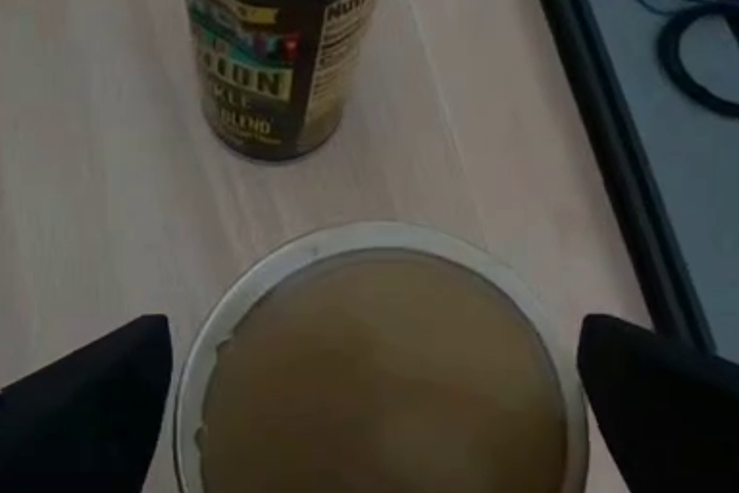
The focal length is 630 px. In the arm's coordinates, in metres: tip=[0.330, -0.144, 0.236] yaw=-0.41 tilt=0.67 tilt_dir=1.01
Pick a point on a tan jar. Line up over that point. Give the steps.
Tan jar: at (380, 405)
Going straight down, the gripper lands at: (378, 342)
Offset right in the image ~ -0.003 m
Offset up in the image ~ -0.011 m
Image right, in the arm's axes = (cos(yaw), sin(yaw)) = (cos(-0.41), sin(-0.41)) = (0.917, -0.399)
Image up, in the arm's axes = (-sin(yaw), cos(yaw)) = (0.399, 0.917)
Move = offset right * image right + offset up * image up = -0.003 * (0.917, -0.399) + (-0.011) * (0.399, 0.917) = (-0.007, -0.009) m
Goal = tip + move = (0.330, -0.144) + (-0.007, -0.009) = (0.323, -0.153) m
Distance to move = sqrt((-0.007)**2 + (-0.009)**2) = 0.011 m
Lined up to begin with (within 0.02 m)? 0.011 < 0.02, so yes
